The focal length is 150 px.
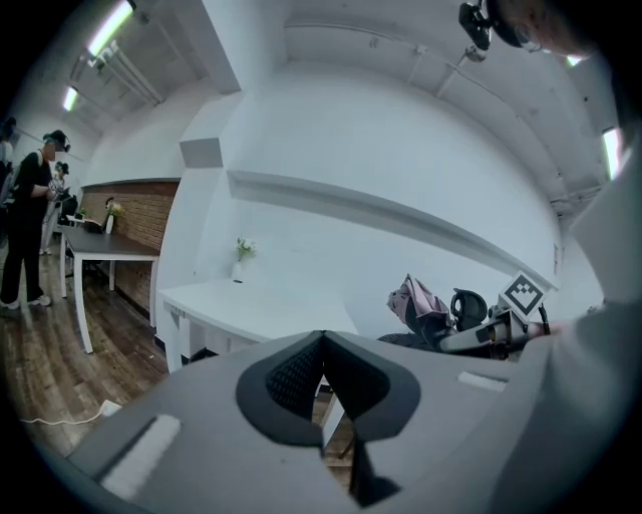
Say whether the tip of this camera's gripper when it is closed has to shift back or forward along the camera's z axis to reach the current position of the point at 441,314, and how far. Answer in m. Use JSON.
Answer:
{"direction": "forward", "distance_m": 0.082}

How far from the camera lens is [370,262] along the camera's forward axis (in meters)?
1.01

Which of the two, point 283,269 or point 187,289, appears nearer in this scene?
point 187,289

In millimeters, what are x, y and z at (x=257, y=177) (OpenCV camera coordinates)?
(-443, -550, 940)

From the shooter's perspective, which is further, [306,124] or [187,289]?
[306,124]

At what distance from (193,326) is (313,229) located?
1.09m

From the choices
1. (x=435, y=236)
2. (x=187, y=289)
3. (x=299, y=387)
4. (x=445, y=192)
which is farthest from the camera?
(x=435, y=236)

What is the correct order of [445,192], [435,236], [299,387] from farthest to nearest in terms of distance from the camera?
[435,236], [445,192], [299,387]

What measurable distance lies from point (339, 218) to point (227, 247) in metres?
0.84

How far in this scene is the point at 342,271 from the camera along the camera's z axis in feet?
3.30

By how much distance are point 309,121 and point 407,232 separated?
108.5 cm

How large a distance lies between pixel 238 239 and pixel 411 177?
121.8 centimetres

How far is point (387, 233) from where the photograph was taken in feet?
3.34

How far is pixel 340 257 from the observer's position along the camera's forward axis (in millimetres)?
1011

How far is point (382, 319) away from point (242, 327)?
0.93 m

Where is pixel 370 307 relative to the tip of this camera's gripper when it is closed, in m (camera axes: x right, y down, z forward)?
(0.338, 0.307, 0.886)

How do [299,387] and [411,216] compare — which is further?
[411,216]

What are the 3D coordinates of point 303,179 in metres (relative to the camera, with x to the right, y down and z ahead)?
(-0.109, -0.478, 0.877)

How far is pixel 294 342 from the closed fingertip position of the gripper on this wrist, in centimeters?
3.4

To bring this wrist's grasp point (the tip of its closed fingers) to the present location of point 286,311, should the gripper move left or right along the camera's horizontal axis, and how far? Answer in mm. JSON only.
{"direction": "left", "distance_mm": 164}

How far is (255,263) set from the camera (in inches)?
39.71

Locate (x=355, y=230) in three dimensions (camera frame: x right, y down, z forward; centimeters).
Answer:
(23.8, -17.7, 101.9)

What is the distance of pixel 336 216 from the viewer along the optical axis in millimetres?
1023

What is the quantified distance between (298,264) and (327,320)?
46.5cm

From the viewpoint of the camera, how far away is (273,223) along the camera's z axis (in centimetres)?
102.1

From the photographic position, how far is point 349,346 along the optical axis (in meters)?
0.08

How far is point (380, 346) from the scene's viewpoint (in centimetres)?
7.9
